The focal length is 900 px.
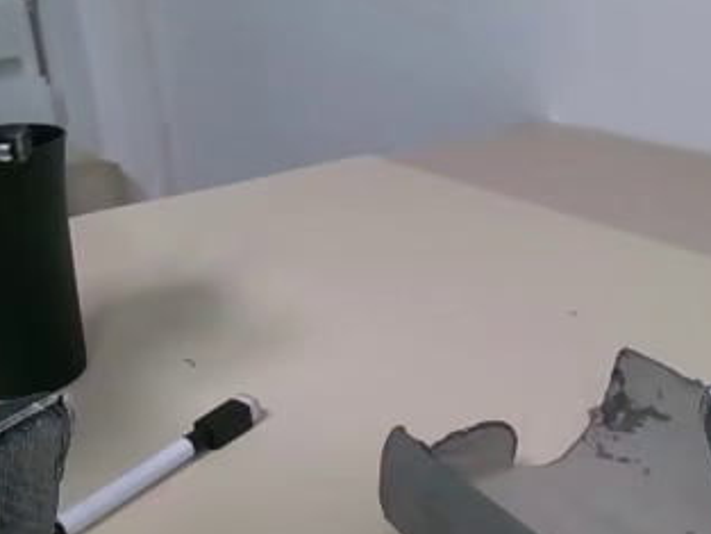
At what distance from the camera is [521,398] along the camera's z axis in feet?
1.24

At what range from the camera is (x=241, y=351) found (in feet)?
1.45

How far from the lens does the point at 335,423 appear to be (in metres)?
0.37

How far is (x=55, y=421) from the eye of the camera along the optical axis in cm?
9.4

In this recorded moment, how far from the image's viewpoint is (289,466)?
340mm

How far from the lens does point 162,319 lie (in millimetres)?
484

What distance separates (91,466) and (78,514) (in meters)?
0.04

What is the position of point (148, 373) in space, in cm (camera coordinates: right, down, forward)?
(-9.9, 5.1, 42.3)

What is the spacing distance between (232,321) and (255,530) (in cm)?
18.4

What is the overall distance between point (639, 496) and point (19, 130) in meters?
0.28

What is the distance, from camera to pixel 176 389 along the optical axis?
40.5cm

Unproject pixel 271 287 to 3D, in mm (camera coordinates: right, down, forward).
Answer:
(-49, 12, 518)

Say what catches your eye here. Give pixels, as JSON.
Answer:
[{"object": "black cup", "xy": [5, 255]}]

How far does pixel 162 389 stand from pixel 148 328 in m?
0.08

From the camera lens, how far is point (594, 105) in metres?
0.82
